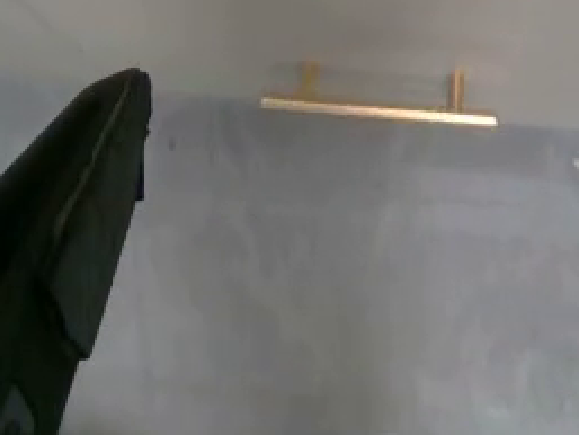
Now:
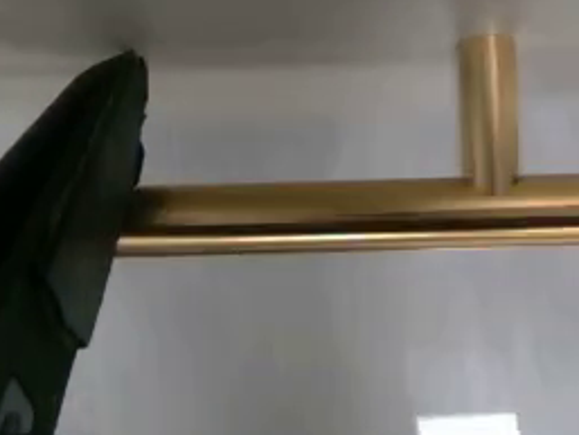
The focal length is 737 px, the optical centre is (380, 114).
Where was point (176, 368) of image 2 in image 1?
[239, 377]
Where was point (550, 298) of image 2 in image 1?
[559, 365]
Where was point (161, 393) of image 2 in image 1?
[223, 397]
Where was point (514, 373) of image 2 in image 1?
[521, 426]
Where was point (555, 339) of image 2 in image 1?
[559, 401]
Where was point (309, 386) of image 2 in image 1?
[347, 410]
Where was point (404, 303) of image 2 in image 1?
[435, 350]
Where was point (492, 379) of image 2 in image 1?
[502, 429]
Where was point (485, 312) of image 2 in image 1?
[502, 369]
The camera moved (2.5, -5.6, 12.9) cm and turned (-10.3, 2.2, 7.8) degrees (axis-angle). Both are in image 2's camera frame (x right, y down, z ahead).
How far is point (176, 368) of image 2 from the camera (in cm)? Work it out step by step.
In image 1: (239, 377)
Lens distortion: small
Corrected for the turn = (239, 377) rotated by (10.3, -2.2, -7.8) degrees = (244, 254)
Disparity in y = 254 - 368 = -114 px
Pixels from centre = 254 - 114 = 140 px
Depth = (focal length · move down - pixels from centre · move ahead) / disparity = (737 · (-5.6) - 140 · 12.9) / (-114) = (-4127.2 - 1806) / (-114) = -5933.2 / (-114) = 52.0 cm
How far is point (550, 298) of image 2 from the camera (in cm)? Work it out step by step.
In image 1: (559, 365)
Lens distortion: small
Corrected for the turn = (559, 365) rotated by (10.3, -2.2, -7.8) degrees = (545, 200)
Disparity in y = 200 - 298 = -98 px
Pixels from centre = 200 - 114 = 86 px
Depth = (focal length · move down - pixels from centre · move ahead) / disparity = (737 · (-5.6) - 86 · 12.9) / (-98) = (-4127.2 - 1109.4) / (-98) = -5236.6 / (-98) = 53.4 cm
